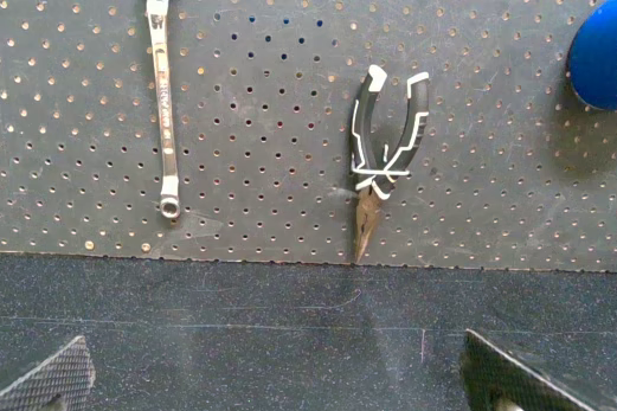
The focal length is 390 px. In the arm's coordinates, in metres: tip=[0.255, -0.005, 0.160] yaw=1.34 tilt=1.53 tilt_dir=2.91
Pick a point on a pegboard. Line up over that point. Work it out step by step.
Pegboard: at (14, 178)
Where the gripper would land: below the picture
Gap right in the picture ≈ -0.227 m
Gap up in the picture ≈ 0.220 m
Picture right, in the arm's axes = (cos(yaw), sin(yaw)) = (cos(1.34), sin(1.34)) = (0.229, 0.973)
Picture up, in the arm's axes = (-sin(yaw), cos(yaw)) = (-0.973, 0.229)
Move = gap right × picture right + gap up × picture up = -0.227 × (0.229, 0.973) + 0.220 × (-0.973, 0.229) = (-0.266, -0.170) m
Target = tip + move = (0.255, -0.005) + (-0.266, -0.170) = (-0.011, -0.175) m
Distance to move = √((-0.266)² + (-0.170)²) = 0.316 m
Lined up already (within 0.02 m)? 0.316 ≥ 0.02, so no
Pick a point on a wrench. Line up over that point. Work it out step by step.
Wrench: at (167, 107)
Where the gripper would land: below the picture
Gap right in the picture ≈ -0.093 m
Gap up in the picture ≈ 0.228 m
Picture right, in the arm's axes = (cos(yaw), sin(yaw)) = (cos(1.34), sin(1.34)) = (0.229, 0.973)
Picture up, in the arm's axes = (-sin(yaw), cos(yaw)) = (-0.973, 0.229)
Move = gap right × picture right + gap up × picture up = -0.093 × (0.229, 0.973) + 0.228 × (-0.973, 0.229) = (-0.243, -0.038) m
Target = tip + move = (0.255, -0.005) + (-0.243, -0.038) = (0.012, -0.043) m
Distance to move = √((-0.243)² + (-0.038)²) = 0.246 m
Lined up already (within 0.02 m)? 0.246 ≥ 0.02, so no
